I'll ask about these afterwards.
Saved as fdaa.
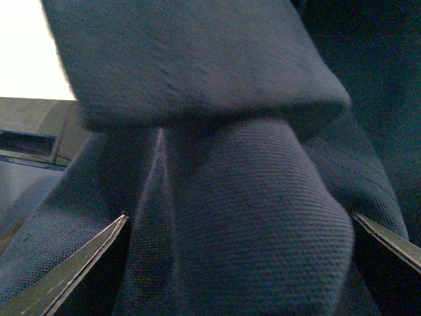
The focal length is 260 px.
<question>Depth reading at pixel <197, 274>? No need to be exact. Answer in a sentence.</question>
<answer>It's roughly 7 cm from the lens.</answer>
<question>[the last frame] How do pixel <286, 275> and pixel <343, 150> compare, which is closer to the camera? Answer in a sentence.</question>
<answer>Pixel <286, 275> sits closer.</answer>
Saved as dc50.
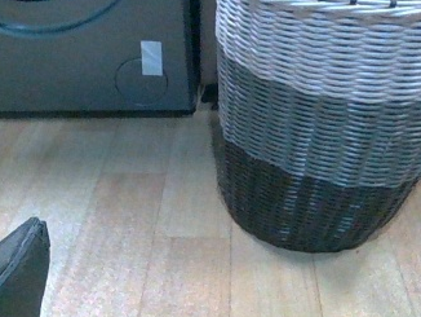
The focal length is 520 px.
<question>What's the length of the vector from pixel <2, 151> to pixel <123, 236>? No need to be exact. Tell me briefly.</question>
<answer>Close to 38 cm.</answer>
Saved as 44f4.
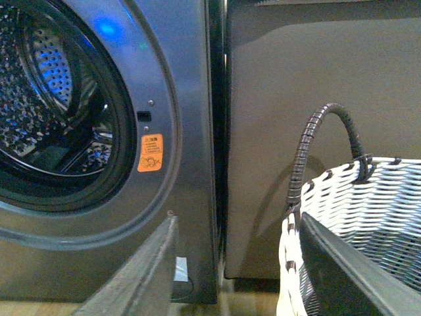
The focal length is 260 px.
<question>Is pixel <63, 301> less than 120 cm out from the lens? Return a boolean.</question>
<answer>true</answer>
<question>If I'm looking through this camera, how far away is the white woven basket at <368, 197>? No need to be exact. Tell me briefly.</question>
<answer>33 cm from the camera.</answer>
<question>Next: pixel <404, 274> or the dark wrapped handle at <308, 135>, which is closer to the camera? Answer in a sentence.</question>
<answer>The nearer one is the dark wrapped handle at <308, 135>.</answer>
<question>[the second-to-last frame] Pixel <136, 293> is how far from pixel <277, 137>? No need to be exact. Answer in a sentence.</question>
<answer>They're about 31 cm apart.</answer>
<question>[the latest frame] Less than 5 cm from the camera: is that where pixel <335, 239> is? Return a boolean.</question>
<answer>false</answer>
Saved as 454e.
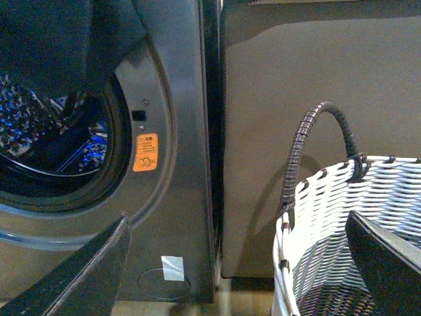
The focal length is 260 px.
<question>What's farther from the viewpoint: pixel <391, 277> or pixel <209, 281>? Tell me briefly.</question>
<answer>Pixel <209, 281>, by depth.</answer>
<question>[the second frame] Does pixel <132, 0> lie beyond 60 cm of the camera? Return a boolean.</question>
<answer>true</answer>
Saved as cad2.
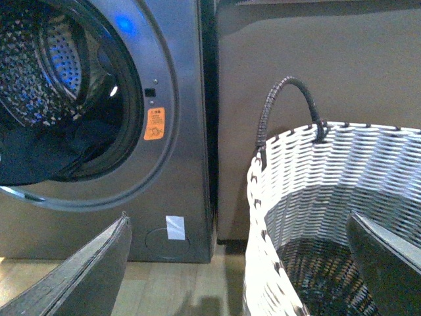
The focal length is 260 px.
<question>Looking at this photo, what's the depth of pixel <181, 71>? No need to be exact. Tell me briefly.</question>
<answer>Approximately 33 cm.</answer>
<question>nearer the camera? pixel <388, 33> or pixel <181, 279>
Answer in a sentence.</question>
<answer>Pixel <388, 33> is closer.</answer>
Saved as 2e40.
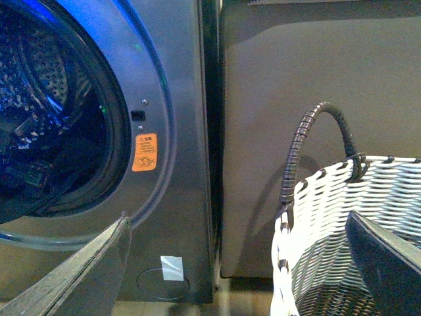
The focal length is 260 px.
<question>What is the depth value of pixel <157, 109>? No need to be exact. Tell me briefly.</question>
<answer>About 33 cm from the camera.</answer>
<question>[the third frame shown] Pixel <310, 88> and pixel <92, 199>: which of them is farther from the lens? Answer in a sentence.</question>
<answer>Pixel <92, 199> is more distant.</answer>
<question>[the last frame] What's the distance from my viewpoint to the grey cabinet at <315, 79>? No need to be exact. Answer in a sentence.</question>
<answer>The camera is 32 cm from the grey cabinet at <315, 79>.</answer>
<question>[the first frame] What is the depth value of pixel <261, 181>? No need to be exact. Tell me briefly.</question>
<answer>6 cm.</answer>
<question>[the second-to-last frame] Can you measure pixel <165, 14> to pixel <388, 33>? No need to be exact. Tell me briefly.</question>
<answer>Best guess: 25 cm.</answer>
